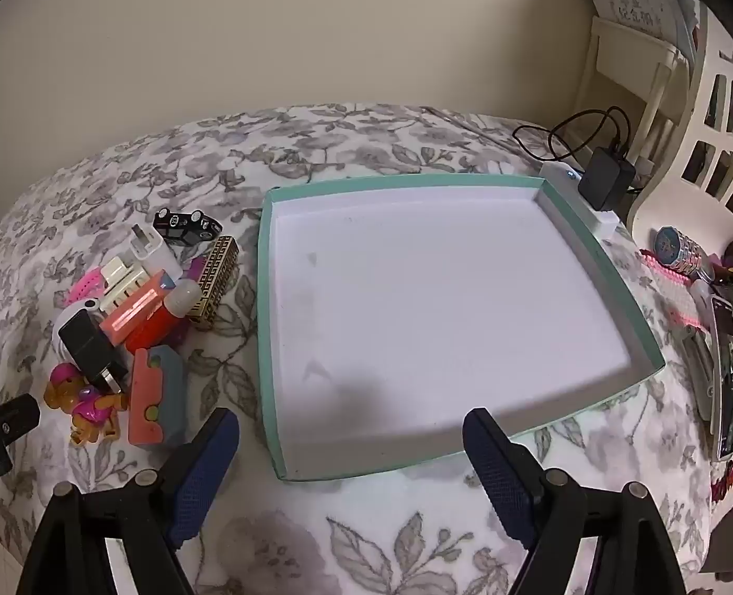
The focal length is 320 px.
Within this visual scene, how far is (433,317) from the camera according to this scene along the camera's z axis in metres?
0.223

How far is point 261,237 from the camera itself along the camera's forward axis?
9.02 inches

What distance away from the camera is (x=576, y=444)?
16.7cm

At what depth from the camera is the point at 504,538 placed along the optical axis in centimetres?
13.5

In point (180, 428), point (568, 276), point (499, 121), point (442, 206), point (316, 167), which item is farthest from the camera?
point (499, 121)

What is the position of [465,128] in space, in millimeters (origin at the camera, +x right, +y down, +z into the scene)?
(153, -262, 431)

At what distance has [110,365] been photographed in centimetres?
16.3

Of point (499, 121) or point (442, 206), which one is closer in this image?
point (442, 206)

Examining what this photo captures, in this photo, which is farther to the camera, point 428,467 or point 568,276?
point 568,276

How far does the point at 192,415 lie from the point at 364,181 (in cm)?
23.9

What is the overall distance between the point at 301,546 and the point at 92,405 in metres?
0.169

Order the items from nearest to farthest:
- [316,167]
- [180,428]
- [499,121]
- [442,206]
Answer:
1. [180,428]
2. [442,206]
3. [316,167]
4. [499,121]

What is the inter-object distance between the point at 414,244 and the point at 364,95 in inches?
15.04

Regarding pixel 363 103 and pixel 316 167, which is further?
pixel 363 103

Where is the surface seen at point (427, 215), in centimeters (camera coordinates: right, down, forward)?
(5.8, -7.7, 29.0)

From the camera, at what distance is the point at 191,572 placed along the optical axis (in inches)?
4.44

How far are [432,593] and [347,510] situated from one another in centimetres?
7.3

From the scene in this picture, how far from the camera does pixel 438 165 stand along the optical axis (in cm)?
34.5

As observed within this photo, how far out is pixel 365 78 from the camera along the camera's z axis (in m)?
0.462

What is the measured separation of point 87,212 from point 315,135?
35.5 centimetres

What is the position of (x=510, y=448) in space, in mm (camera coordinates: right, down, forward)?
(41, 42, 77)

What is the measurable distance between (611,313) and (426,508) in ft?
0.753

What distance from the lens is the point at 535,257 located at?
265mm
